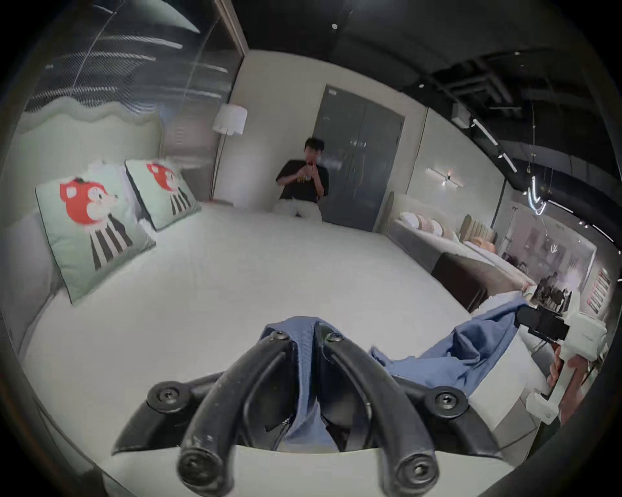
pixel (288, 226) depth from viewpoint (m) ... 1.14
estimated depth of pixel (431, 182) (m) ... 2.98
distance from camera to pixel (467, 214) (m) ... 3.35
estimated depth of pixel (403, 283) (m) ... 0.80
range to pixel (407, 102) (m) ... 2.31
